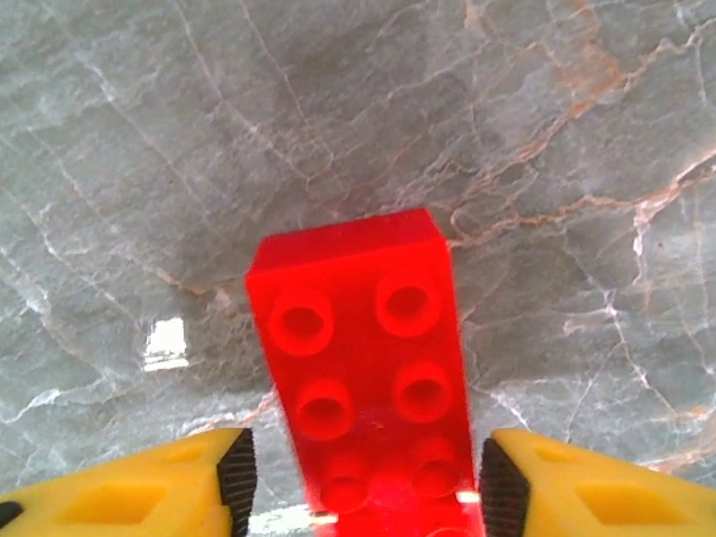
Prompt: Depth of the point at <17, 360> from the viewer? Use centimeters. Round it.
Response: 10 centimeters

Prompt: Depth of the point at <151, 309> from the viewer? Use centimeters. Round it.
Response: 10 centimeters

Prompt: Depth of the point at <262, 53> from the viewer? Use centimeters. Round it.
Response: 8 centimeters

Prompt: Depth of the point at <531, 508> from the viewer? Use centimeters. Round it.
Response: 7 centimeters

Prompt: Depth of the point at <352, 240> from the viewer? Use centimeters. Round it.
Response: 8 centimeters

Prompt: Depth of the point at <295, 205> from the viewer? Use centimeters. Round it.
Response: 9 centimeters

